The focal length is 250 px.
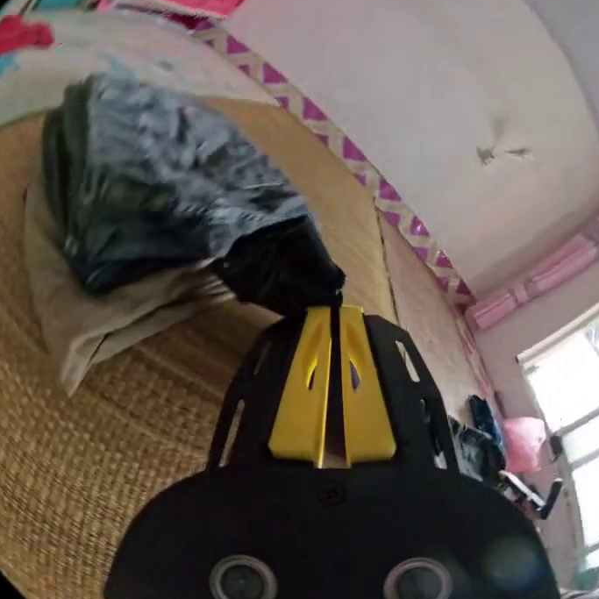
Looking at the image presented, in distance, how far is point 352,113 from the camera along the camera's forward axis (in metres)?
1.388

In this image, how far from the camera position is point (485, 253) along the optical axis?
5.838 ft

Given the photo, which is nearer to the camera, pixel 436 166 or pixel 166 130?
pixel 166 130

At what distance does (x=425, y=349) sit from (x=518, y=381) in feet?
4.653

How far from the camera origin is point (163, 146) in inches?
8.22

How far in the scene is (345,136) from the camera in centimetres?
149.1

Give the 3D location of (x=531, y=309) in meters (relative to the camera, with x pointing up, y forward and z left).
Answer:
(-0.081, 1.536, -2.010)

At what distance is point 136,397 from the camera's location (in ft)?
0.662

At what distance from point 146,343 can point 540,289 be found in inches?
101.72

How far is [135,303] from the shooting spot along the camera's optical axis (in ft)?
0.702

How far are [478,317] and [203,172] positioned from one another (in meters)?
2.344

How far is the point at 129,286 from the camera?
21.0 centimetres

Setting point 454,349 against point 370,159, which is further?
point 370,159

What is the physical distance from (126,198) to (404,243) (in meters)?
1.795

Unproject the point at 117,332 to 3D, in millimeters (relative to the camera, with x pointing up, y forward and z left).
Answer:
(-31, 209, 180)

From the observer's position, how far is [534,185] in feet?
4.185

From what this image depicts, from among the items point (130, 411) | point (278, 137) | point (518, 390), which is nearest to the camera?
point (130, 411)

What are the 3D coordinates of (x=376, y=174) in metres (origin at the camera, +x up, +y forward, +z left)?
(0.917, 1.617, -0.539)

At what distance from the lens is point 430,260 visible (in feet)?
6.397

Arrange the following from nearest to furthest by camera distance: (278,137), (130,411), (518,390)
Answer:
(130,411) < (278,137) < (518,390)

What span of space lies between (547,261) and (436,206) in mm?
1205

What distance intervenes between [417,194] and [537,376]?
177.4 centimetres

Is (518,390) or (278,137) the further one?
(518,390)
